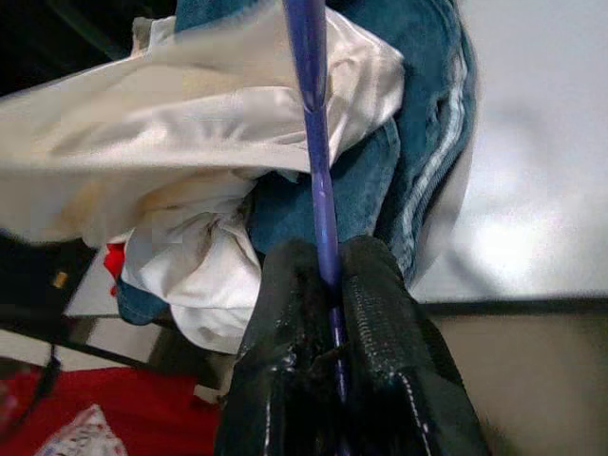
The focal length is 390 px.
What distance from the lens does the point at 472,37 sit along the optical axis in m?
0.238

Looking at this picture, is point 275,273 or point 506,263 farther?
point 506,263

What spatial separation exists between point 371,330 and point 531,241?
11.7 cm

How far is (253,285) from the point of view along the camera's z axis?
0.830ft

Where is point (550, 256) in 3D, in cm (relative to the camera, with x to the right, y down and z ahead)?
(9.1, 1.1, 14.2)

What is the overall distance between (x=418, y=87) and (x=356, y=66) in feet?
0.131

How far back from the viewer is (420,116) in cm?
22.1

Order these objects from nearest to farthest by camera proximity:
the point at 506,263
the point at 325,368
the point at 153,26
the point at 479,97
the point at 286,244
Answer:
the point at 325,368 → the point at 286,244 → the point at 506,263 → the point at 479,97 → the point at 153,26

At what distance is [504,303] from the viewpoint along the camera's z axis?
151 millimetres

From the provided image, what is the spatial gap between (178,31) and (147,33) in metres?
0.094

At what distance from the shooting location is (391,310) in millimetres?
66

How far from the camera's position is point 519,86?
19.2cm

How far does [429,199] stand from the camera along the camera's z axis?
195mm

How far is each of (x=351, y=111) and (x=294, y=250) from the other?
164 mm

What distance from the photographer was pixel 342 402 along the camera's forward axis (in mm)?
63

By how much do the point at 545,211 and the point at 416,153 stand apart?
0.075 metres

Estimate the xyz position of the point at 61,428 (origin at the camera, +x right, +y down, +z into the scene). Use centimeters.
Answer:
(-42.1, 34.8, 65.8)

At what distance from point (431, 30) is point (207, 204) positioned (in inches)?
7.68

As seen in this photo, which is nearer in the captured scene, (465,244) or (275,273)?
(275,273)

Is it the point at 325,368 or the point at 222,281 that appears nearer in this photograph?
the point at 325,368

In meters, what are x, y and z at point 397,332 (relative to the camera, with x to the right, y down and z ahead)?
(0.015, 0.017, 0.062)

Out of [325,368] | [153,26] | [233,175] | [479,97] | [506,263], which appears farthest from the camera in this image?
[153,26]

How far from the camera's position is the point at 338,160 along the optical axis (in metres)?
0.241
